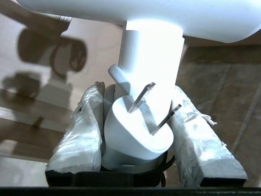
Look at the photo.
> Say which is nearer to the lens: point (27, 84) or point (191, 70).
Point (27, 84), it seems.
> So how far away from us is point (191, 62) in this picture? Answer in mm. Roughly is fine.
About 509 millimetres.
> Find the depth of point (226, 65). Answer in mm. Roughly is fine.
I'd say 424 millimetres.
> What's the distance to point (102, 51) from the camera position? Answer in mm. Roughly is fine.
428 millimetres from the camera.
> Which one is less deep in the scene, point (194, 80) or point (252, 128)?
The closer one is point (252, 128).
